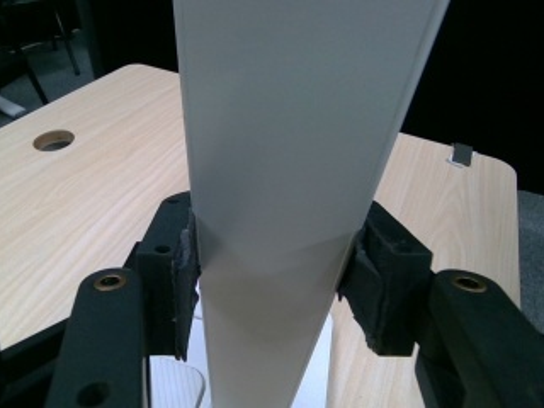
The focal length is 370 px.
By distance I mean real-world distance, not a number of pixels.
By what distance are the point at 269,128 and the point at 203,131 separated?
0.01 meters

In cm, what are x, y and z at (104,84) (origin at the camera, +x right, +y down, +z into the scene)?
(-26.7, -19.2, 56.5)

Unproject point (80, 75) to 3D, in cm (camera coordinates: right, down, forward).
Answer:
(-106.3, -71.5, 195.1)

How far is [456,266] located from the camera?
346 mm

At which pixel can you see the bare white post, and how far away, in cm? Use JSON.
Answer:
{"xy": [284, 170], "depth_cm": 7.7}

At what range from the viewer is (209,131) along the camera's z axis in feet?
0.24

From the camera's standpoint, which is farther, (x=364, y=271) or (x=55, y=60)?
(x=55, y=60)

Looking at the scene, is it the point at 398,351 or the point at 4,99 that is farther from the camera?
the point at 4,99

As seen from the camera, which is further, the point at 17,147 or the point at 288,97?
the point at 17,147

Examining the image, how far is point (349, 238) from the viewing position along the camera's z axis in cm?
8.9

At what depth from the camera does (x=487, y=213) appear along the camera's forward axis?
406 mm

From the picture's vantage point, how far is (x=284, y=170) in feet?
0.25

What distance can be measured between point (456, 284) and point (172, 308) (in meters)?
0.06

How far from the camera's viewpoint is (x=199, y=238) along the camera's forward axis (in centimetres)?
9.2

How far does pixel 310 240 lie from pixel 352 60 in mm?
42

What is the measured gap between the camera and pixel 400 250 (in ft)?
0.26

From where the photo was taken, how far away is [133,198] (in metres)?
0.37

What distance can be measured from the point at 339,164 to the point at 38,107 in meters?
2.01
